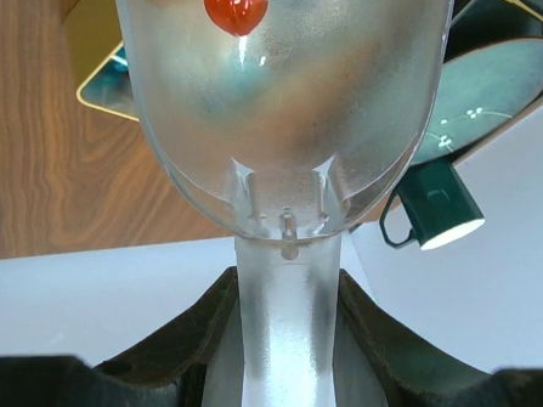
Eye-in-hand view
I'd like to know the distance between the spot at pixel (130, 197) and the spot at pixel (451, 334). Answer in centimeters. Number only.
52.7
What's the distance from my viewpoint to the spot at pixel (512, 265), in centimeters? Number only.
64.4
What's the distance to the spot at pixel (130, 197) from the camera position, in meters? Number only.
0.483
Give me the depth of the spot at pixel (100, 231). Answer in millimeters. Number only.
533
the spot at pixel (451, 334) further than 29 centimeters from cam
yes
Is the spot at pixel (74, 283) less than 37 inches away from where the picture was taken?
yes
